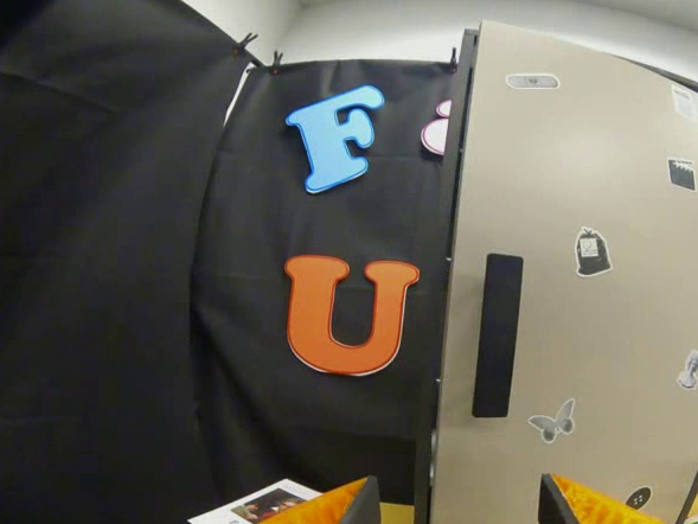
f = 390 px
How far off is the tall beige cabinet door at pixel 584,324 from whoever took this picture? Answer in a sentence.

In camera coordinates, the tall beige cabinet door at pixel 584,324 has a depth of 0.308 meters.

Can you tell how far point 441,325 is from the camera? Answer in a sentence.

As far as I can tell, point 441,325 is 0.338 meters from the camera.

Estimate the distance from the camera to point 556,264. Tell me briefly.

Point 556,264 appears at a camera distance of 0.321 meters.

Camera-to-point 226,304 range? Tell me briefly.

The picture puts point 226,304 at a depth of 0.900 meters.

